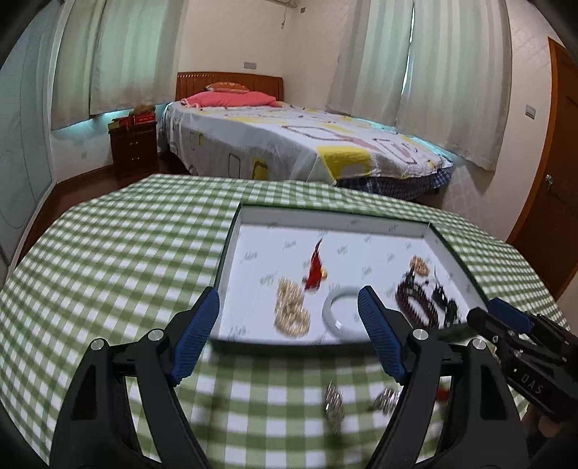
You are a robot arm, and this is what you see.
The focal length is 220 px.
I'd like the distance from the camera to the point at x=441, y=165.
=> 1.21 m.
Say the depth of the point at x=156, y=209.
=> 0.33 m.
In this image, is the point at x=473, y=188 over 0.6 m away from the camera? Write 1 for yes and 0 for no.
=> 1
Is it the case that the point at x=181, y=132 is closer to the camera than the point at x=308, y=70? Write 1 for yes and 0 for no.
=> 1
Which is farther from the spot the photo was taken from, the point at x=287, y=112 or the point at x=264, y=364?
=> The point at x=287, y=112.
